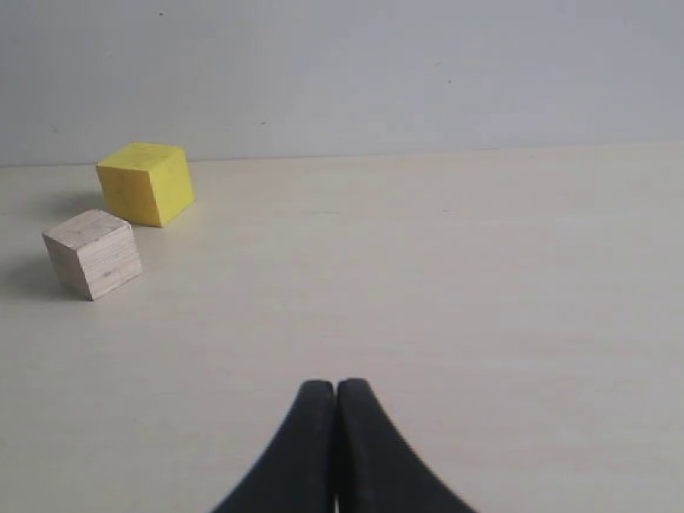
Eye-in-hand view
**teleop here, will the large pale wood cube seen at (91, 248) fit between the pads at 60 millimeters open?**
no

**How wide should I open the fingers to get around the yellow cube seen at (147, 186), in millimetres? Digits only.**
83

**the large pale wood cube seen at (91, 248) or the yellow cube seen at (147, 186) nearer to camera**
large pale wood cube

